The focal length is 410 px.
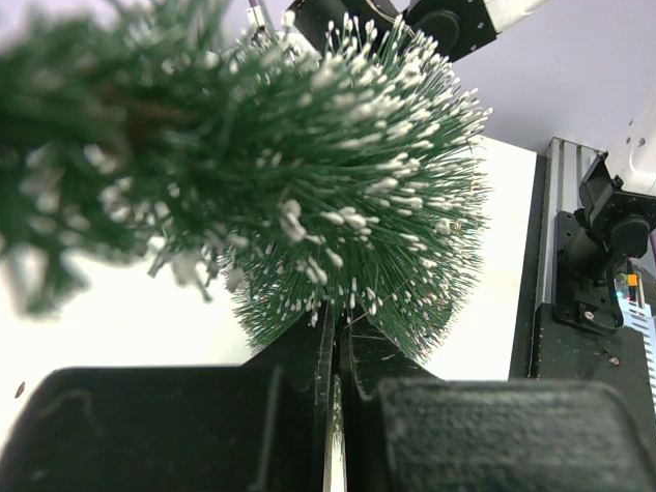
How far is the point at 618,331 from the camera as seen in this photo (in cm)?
45.1

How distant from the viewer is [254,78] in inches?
3.09

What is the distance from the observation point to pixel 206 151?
3.03 inches

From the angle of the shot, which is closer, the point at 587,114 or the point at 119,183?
the point at 119,183

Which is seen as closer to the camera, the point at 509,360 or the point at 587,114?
the point at 509,360

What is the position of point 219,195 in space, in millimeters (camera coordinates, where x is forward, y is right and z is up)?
(80, -22, 10)

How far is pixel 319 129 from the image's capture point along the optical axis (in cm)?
8.4

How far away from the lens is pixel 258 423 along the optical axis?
0.108ft

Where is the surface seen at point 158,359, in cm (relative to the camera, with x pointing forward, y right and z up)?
(39.0, -16.4, -11.0)

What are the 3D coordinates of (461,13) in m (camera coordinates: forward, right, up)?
(0.305, 0.102, 0.178)

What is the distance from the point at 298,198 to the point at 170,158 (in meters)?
0.026

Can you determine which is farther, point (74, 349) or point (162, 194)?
point (74, 349)

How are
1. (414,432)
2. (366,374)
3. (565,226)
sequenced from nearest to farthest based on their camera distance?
(414,432) → (366,374) → (565,226)

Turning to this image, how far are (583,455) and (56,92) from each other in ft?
0.269

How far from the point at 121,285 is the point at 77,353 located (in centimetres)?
8.3

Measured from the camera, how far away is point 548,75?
65.6 cm

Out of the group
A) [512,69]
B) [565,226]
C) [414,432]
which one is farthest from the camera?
[512,69]

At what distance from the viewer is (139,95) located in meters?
0.072

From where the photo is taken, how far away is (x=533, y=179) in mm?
646

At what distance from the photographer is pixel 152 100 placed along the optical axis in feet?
0.240

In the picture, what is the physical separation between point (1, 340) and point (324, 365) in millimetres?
444

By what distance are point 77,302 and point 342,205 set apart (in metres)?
0.432

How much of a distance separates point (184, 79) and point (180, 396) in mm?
61
